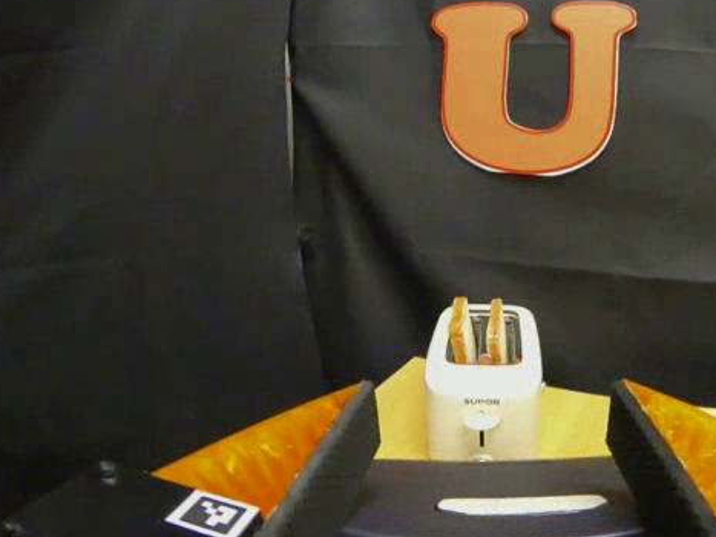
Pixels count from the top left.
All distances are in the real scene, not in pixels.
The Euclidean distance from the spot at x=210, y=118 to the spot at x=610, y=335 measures 74.3 cm.
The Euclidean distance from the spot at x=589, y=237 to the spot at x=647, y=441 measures 59.6 cm.
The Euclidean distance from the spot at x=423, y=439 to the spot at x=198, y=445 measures 53.4 cm.
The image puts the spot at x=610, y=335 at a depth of 65.8 cm.
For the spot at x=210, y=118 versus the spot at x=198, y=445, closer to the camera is the spot at x=210, y=118.
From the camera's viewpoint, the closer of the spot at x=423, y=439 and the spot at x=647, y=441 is the spot at x=647, y=441.
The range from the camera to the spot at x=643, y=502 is 10.0 cm.
